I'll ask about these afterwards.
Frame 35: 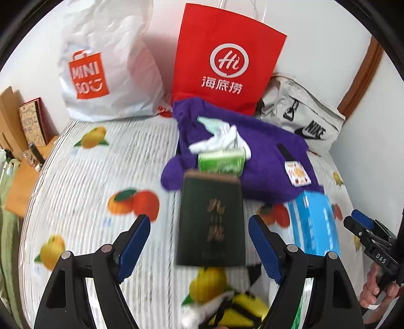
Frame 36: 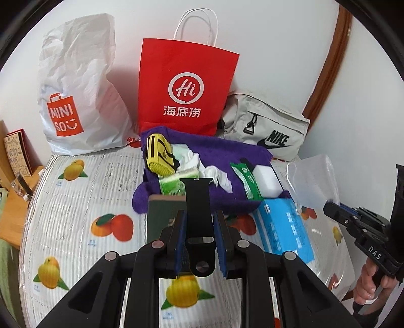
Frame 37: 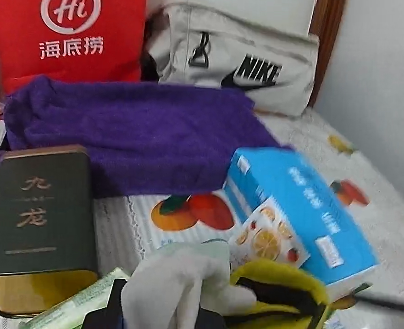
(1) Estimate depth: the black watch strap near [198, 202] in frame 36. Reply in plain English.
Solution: Its depth is about 0.13 metres.
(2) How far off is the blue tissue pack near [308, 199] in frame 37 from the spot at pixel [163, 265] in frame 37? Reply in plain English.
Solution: About 0.18 metres apart.
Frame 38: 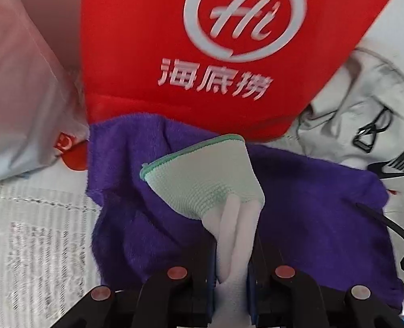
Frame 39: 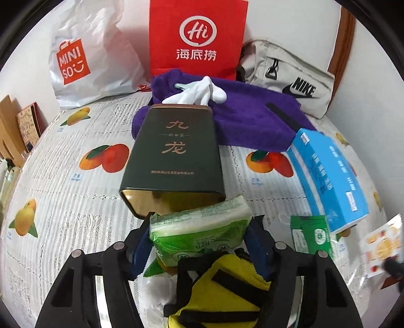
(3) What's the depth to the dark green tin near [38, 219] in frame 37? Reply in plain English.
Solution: I'd estimate 0.15 metres.
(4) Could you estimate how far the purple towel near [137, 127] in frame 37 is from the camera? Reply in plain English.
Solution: Approximately 0.37 metres.
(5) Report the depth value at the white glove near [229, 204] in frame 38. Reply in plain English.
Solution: The depth is 0.11 metres.
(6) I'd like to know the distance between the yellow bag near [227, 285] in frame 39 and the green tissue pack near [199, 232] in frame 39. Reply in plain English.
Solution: Close to 0.05 metres.
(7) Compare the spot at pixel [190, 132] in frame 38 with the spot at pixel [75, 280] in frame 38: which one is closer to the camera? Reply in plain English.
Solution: The spot at pixel [75, 280] in frame 38 is nearer the lens.
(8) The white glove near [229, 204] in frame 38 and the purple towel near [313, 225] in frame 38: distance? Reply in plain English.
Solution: That's roughly 0.20 metres.
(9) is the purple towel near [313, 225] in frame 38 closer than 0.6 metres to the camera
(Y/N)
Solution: Y
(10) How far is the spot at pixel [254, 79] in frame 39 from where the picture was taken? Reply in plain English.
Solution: Roughly 0.35 metres.
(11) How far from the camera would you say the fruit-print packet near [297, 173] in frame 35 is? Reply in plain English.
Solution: Looks like 0.32 metres.
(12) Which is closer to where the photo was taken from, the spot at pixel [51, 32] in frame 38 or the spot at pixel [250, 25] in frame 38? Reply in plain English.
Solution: I'd say the spot at pixel [250, 25] in frame 38.
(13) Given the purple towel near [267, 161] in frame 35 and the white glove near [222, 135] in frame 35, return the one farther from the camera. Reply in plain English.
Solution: Farther: the purple towel
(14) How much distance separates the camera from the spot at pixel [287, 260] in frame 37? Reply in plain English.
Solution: It's roughly 0.20 metres from the lens.
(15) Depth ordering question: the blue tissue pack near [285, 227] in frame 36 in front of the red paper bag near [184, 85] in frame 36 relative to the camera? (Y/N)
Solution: Y
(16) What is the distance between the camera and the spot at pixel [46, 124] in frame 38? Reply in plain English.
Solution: It's 0.19 metres away.
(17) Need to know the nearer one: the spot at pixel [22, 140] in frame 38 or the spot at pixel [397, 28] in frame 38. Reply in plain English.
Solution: The spot at pixel [22, 140] in frame 38 is nearer.
